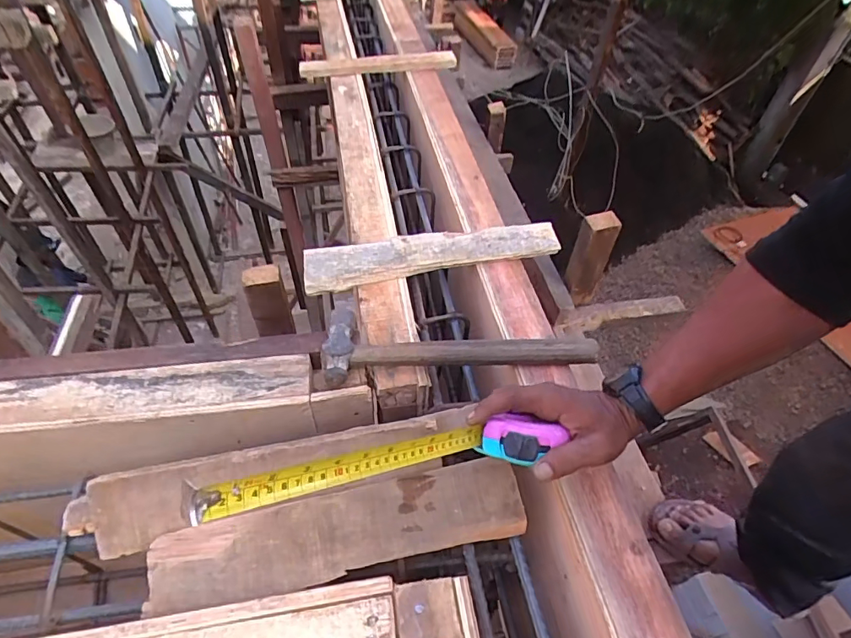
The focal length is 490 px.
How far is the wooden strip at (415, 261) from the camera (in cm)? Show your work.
Edge pixels: (304, 274), (557, 237)
Actual size across the view: about 36.3 cm
Apparent size = sqrt((557 - 304)^2 + (274 - 237)^2) = 256 px
Distance = focal length * actual size / apparent size = 490 * 36.3 / 256 = 69.5 cm
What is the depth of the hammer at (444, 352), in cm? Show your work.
Edge pixels: (323, 368), (598, 344)
Actual size across the view: about 32.9 cm
Apparent size = sqrt((598 - 323)^2 + (368 - 344)^2) = 276 px
Distance = focal length * actual size / apparent size = 490 * 32.9 / 276 = 58.4 cm
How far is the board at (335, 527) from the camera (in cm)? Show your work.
Edge pixels: (148, 581), (518, 489)
Actual size across the view: about 36.0 cm
Apparent size = sqrt((518 - 148)^2 + (581 - 489)^2) = 381 px
Distance = focal length * actual size / apparent size = 490 * 36.0 / 381 = 46.3 cm
